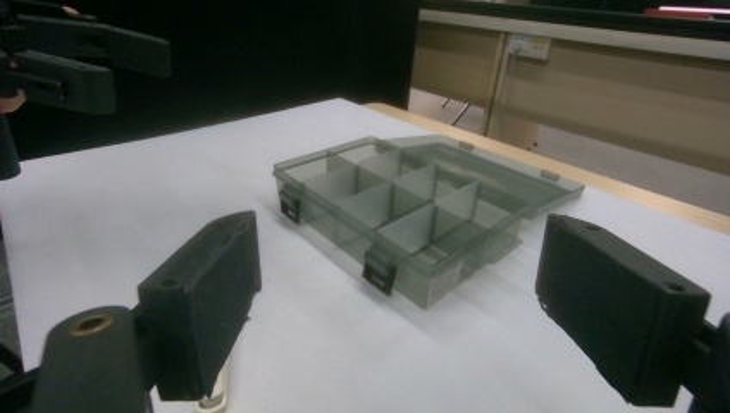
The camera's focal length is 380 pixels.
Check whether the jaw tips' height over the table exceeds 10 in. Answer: no
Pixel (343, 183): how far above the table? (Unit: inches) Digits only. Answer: 1.1
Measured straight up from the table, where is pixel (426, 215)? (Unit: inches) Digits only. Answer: 1.5
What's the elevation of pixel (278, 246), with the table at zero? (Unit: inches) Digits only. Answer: 0.0
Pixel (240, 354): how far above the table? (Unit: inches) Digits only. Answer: 0.0
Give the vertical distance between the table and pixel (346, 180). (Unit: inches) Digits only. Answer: 1.2
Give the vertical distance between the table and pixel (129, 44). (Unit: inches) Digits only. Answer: 6.0
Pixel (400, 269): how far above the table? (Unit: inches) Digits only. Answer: 1.1
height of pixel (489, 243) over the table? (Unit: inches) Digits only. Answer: 1.5
